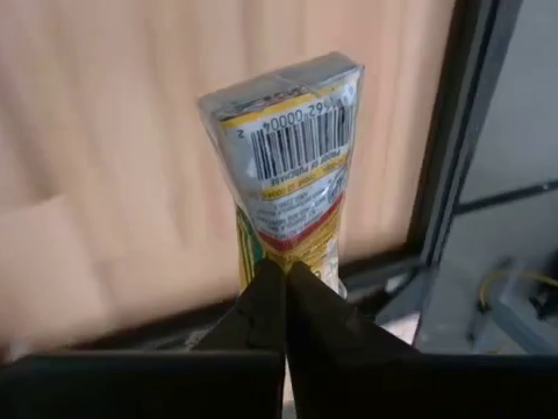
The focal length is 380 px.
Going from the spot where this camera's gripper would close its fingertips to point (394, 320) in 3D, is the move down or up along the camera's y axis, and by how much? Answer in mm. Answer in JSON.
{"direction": "down", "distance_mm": 81}

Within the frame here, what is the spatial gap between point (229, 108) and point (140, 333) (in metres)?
0.234

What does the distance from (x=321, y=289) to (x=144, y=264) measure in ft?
0.616

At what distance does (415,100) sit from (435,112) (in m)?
0.019

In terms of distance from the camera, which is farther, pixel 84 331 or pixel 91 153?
pixel 84 331

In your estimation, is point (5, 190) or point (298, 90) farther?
point (5, 190)

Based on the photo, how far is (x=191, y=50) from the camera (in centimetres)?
19.1

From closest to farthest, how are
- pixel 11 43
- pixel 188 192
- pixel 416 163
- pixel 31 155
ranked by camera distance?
pixel 11 43, pixel 31 155, pixel 188 192, pixel 416 163

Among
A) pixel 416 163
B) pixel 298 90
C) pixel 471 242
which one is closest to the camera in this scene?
pixel 298 90

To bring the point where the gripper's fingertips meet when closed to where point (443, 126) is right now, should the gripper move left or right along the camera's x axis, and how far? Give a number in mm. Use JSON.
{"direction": "right", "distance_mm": 111}

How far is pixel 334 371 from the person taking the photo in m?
0.062

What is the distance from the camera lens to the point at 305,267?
103mm

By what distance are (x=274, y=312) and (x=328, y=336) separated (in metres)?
0.012

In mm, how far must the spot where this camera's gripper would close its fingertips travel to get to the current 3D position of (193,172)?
136

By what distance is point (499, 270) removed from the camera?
84.45 inches

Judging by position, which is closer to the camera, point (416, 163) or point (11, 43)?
point (11, 43)

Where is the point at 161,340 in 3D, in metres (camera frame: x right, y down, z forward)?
(-0.086, 0.095, 0.267)

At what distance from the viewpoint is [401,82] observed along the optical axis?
25.3cm

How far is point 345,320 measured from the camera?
0.071 metres

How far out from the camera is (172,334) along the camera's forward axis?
269 mm

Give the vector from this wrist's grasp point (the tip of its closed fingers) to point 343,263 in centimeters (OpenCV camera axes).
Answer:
(5.2, 2.7, 21.6)

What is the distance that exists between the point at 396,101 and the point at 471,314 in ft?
7.889

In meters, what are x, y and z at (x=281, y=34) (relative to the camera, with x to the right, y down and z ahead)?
(0.001, -0.095, 0.205)

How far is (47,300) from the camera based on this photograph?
0.230 m

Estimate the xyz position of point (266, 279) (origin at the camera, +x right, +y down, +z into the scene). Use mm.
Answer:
(-3, 17, 91)

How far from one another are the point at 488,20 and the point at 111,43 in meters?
0.217

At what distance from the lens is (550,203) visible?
1.972m
